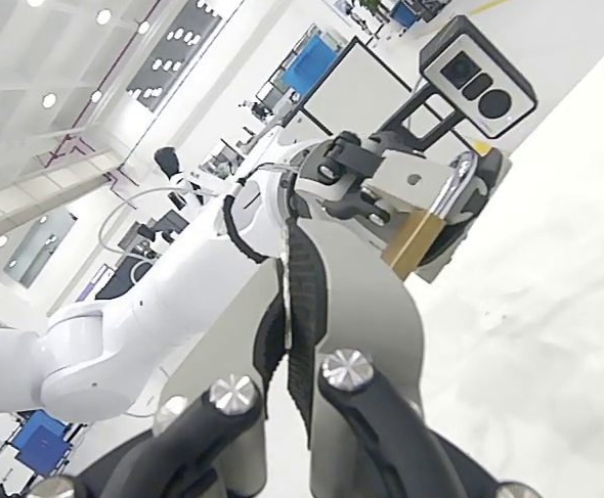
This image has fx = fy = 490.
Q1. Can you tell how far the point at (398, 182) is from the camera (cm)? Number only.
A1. 21.2

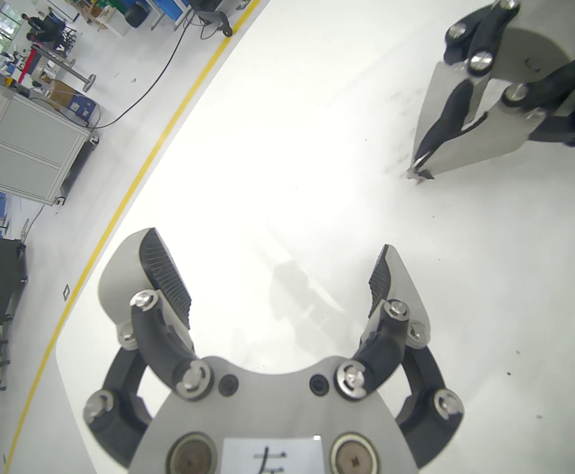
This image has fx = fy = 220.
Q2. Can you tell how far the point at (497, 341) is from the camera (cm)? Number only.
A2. 13.6

